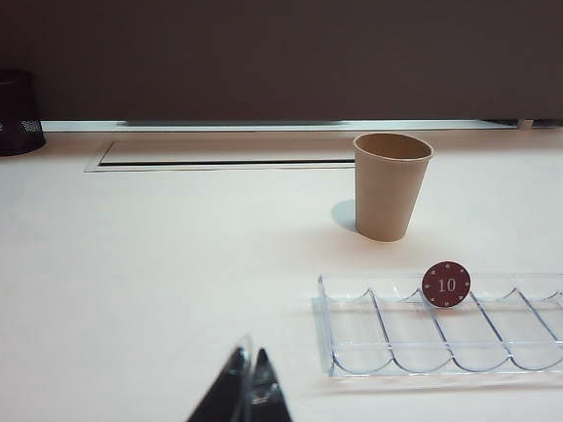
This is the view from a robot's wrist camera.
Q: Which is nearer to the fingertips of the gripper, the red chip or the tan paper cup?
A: the red chip
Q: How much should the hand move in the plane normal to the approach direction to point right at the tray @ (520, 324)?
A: 18.1 centimeters right and 17.4 centimeters down
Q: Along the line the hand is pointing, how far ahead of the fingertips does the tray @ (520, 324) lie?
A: 18.3 centimeters
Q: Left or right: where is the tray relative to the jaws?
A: right
